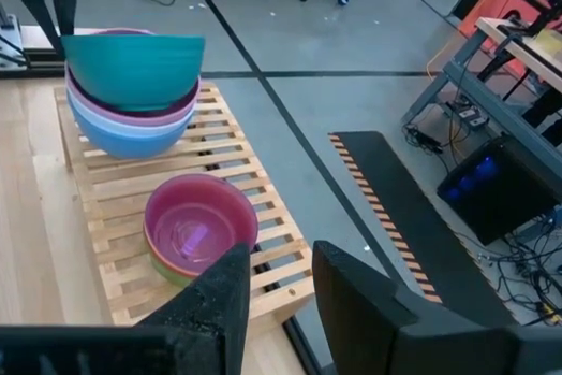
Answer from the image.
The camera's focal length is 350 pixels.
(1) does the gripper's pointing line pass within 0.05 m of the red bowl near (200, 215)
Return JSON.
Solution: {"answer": false}
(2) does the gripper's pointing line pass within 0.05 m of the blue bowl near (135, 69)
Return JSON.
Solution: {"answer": false}
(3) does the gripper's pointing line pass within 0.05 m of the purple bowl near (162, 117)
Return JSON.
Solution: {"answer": false}
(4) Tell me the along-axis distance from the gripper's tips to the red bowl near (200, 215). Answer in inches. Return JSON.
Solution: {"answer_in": 11}
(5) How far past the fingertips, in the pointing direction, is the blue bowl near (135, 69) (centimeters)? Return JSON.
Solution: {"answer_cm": 26}
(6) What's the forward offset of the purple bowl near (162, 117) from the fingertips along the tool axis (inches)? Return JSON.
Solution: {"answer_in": 11}
